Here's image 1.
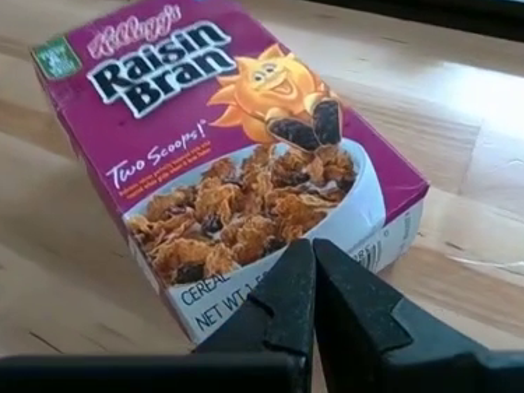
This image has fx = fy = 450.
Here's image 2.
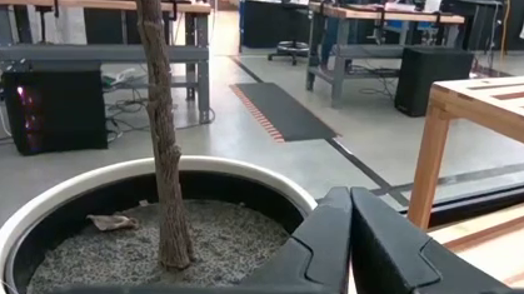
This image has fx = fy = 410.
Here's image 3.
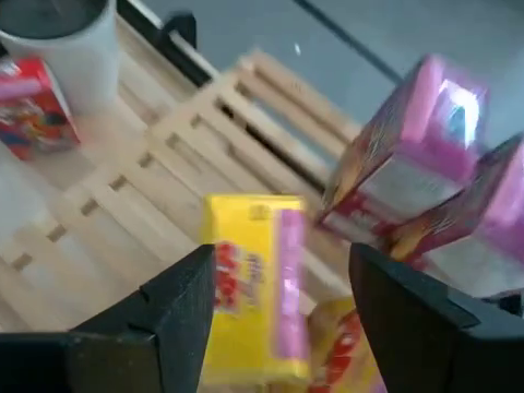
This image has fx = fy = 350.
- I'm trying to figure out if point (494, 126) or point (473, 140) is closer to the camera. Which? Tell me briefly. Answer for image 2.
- point (494, 126)
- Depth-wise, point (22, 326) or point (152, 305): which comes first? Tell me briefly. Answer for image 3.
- Should be point (152, 305).
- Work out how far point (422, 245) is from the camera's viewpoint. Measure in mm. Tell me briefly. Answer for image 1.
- The camera is 156 mm from point (422, 245).
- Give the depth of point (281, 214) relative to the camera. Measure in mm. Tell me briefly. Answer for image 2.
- Depth: 287 mm.
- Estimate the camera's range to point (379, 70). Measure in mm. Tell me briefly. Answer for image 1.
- Point (379, 70) sits about 206 mm away.
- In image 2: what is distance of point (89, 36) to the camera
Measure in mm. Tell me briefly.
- It's 3622 mm away.
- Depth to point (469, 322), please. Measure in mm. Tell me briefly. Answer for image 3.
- About 62 mm from the camera.
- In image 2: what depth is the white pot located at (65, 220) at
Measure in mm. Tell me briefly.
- About 291 mm from the camera.
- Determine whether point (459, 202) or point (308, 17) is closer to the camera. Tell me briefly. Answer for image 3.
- That's point (459, 202).
